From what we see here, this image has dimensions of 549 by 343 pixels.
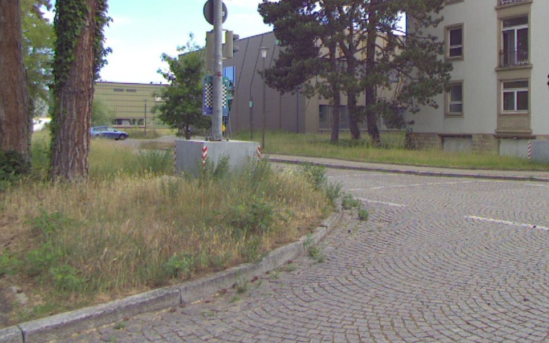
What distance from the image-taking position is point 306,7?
3942 cm

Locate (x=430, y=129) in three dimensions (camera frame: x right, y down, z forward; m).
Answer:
(10.32, -2.72, 36.97)

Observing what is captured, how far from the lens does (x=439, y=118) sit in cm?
3643

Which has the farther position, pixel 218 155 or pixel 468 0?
pixel 468 0

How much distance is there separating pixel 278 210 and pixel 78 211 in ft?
8.90

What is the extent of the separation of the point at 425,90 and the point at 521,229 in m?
23.4

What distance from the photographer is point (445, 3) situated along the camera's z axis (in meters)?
35.4

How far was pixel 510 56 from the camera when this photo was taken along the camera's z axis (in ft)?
111

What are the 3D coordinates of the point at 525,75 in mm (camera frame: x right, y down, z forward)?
(14071, -5164, 31063)

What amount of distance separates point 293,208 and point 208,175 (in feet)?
7.25

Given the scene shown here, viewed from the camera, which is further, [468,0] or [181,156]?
[468,0]

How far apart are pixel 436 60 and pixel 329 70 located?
22.0 feet

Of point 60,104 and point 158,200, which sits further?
point 60,104

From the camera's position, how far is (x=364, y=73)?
3140 centimetres

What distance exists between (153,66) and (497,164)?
88.1 feet

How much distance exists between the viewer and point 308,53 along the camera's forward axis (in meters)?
36.0

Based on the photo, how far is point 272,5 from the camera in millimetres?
33773

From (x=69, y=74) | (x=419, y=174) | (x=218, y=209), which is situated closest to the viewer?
(x=218, y=209)

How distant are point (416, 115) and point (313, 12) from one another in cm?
976

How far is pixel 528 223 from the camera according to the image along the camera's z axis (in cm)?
853

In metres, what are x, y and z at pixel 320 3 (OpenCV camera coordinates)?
(2.68, -9.33, 31.67)

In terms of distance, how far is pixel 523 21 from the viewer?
102ft

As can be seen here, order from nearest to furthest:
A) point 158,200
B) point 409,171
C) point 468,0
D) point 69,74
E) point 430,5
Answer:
1. point 158,200
2. point 69,74
3. point 409,171
4. point 468,0
5. point 430,5
